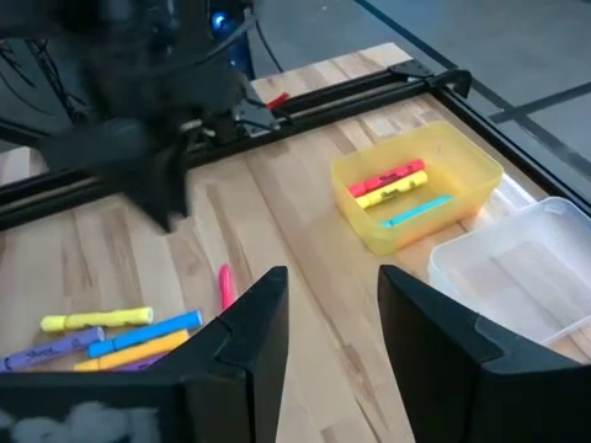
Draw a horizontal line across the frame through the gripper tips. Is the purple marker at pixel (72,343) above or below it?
below
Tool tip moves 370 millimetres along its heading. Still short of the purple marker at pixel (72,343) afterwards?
no
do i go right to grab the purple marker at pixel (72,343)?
no
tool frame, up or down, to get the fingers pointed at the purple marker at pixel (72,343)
down
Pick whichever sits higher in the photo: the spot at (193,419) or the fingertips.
the fingertips
